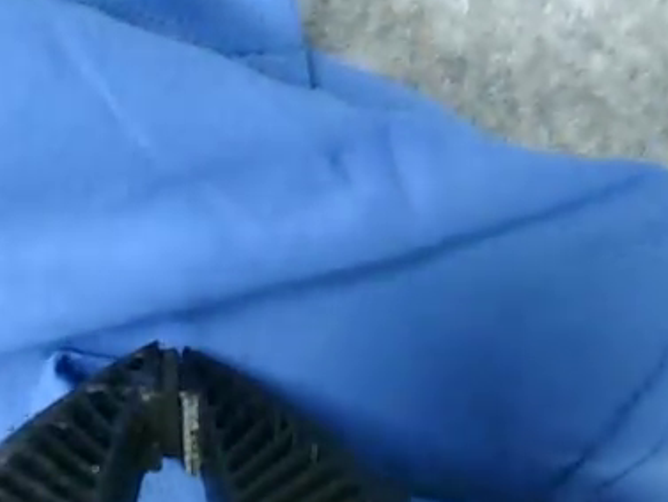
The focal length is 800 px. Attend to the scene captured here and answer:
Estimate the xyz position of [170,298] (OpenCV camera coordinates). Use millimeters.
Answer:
(-27, 8, 134)

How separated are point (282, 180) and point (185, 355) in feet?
0.11

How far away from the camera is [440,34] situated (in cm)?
13.2

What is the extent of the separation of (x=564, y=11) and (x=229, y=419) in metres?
0.08

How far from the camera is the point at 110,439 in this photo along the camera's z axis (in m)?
0.10

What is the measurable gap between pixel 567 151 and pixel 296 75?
47 mm

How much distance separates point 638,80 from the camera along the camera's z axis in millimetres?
138

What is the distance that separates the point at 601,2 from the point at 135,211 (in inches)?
3.15

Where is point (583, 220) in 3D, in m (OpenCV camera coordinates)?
(0.040, -0.005, 0.138)

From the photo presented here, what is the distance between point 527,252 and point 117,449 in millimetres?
75

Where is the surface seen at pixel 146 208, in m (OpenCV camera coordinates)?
(-0.031, -0.007, 0.130)

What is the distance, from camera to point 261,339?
140 mm

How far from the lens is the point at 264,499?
0.321 feet

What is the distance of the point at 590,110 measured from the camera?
0.456ft

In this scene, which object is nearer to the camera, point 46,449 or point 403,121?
point 46,449

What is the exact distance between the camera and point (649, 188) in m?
0.14

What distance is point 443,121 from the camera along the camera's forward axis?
0.13 metres

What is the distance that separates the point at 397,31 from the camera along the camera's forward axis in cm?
13.1

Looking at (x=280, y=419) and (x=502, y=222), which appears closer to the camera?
(x=280, y=419)

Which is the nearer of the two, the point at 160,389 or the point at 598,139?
the point at 160,389
